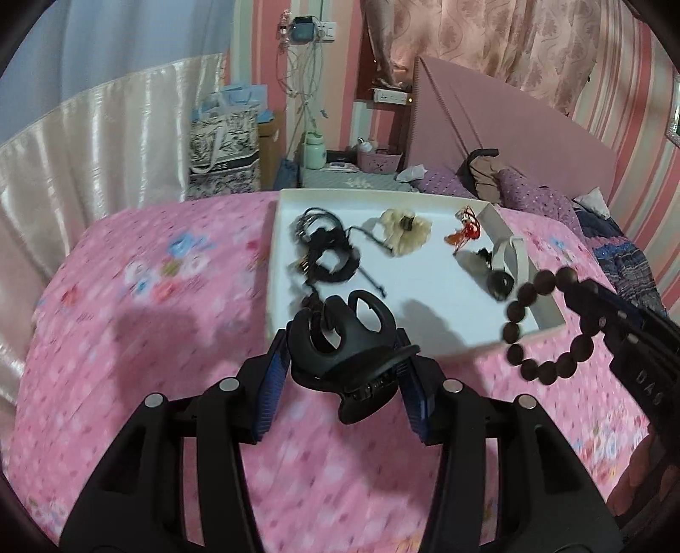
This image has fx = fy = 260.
> How far from the camera would you say pixel (314, 290) is?
around 10.0 in
> I'm trying to tell which is farther from the camera, pixel (497, 330) or pixel (323, 139).
pixel (323, 139)
> What's the spatial distance between pixel (449, 152) and pixel (177, 260)?
around 45.5 in
> What is the distance between the camera and pixel (460, 280)?
around 11.7 in
> Is pixel (177, 260) nearer to the camera than pixel (449, 152), or the other way round?
pixel (177, 260)
> Work out how far pixel (293, 256) is from the camera's viewpoint.
around 11.7 in
